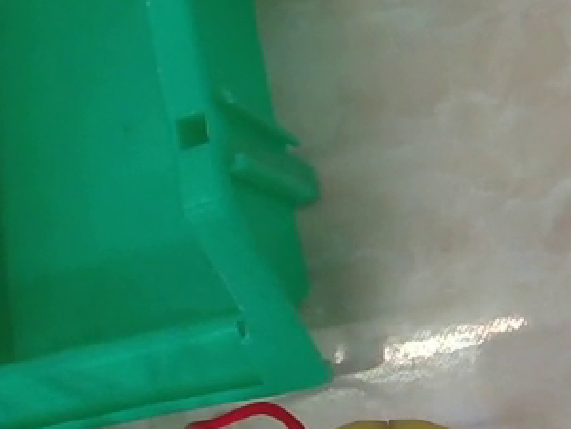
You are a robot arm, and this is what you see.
i need the depth for the surface at 114,335
1) 46 centimeters
2) 89 centimeters
3) 171 centimeters
4) 24 centimeters
4
i need the depth for the surface at 289,54
1) 46 centimeters
2) 91 centimeters
3) 24 centimeters
4) 178 centimeters
3
i need the depth for the surface at 524,247
1) 13 centimeters
2) 20 centimeters
2
i need the depth for the surface at 65,245
1) 38 centimeters
2) 25 centimeters
3) 59 centimeters
4) 16 centimeters
2
i need the depth for the surface at 397,338
1) 21 centimeters
2) 11 centimeters
3) 6 centimeters
1
i need the depth for the surface at 232,25
1) 34 centimeters
2) 22 centimeters
2
Distance of the surface at 535,342 from the lens?
1) 10 centimeters
2) 20 centimeters
2
Please determine how far apart the surface at 232,25 and the surface at 524,247 are.
1) 98 centimeters
2) 11 centimeters
3) 22 centimeters
4) 47 centimeters
2
